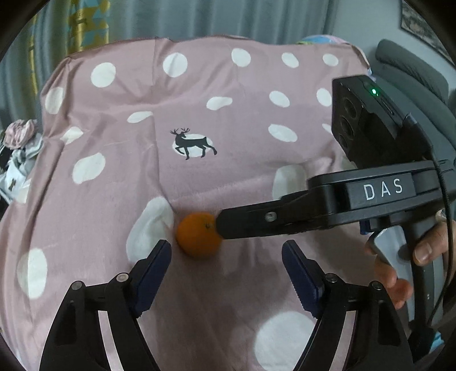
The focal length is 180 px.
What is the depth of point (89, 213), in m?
0.174
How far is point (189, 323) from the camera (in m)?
0.116
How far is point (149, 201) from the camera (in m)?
0.171
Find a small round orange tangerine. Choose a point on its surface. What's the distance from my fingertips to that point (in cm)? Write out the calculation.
Where the fingertips would meet: pixel (226, 240), depth ≈ 13.1 cm
Small round orange tangerine: pixel (198, 239), depth ≈ 14.6 cm
Ahead = object depth − fingertip depth = 14.6 − 13.1 = 1.5 cm
Right of the fingertips ≈ -2.4 cm
Down from the fingertips ≈ 0.3 cm
Distance = √(ahead² + right² + down²) = √(1.5² + (-2.4)² + 0.3²) = 2.8 cm
